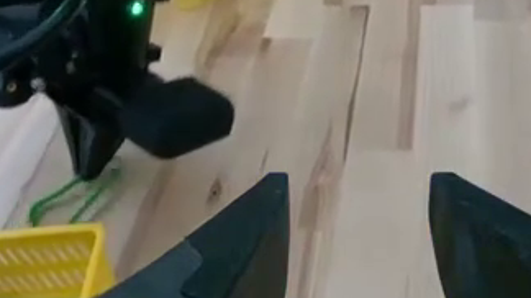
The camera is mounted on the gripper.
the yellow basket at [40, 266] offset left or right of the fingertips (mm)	164 left
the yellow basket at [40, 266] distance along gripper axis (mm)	149
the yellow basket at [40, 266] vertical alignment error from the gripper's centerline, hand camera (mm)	133 down
